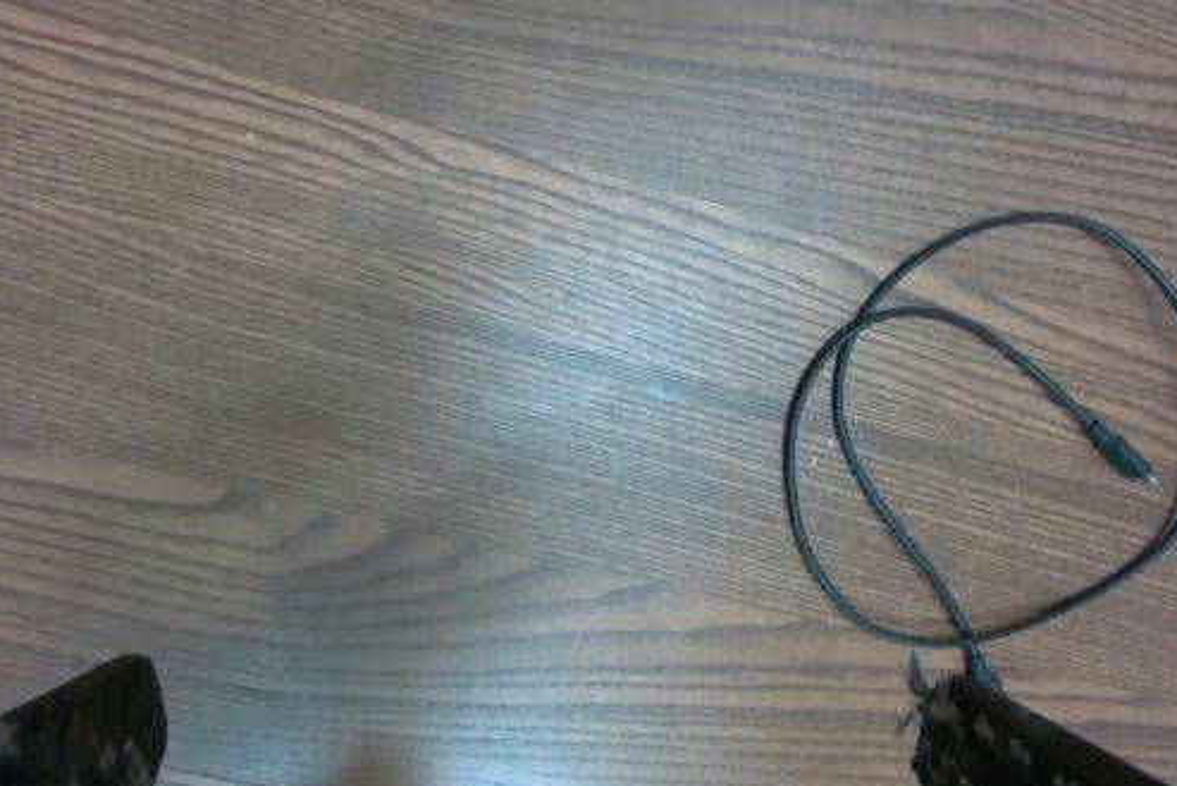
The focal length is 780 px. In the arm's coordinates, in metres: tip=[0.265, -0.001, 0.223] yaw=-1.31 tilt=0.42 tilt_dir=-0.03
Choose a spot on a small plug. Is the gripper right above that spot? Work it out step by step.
Small plug: pixel (1116, 450)
Going straight down, the gripper lands at: (482, 480)
Offset right in the picture ≈ 0.289 m
Offset up in the picture ≈ 0.013 m
Picture right, in the arm's axes = (cos(yaw), sin(yaw)) = (cos(-1.31), sin(-1.31)) = (0.258, -0.966)
Picture up, in the arm's axes = (-sin(yaw), cos(yaw)) = (0.966, 0.258)
Move = offset right × picture right + offset up × picture up = 0.289 × (0.258, -0.966) + 0.013 × (0.966, 0.258) = (0.087, -0.276) m
Goal = tip + move = (0.265, -0.001) + (0.087, -0.276) = (0.352, -0.277) m
Length of the move = √(0.087² + (-0.276)²) = 0.289 m
Lined up (within 0.02 m)? 0.289 ≥ 0.02, so no
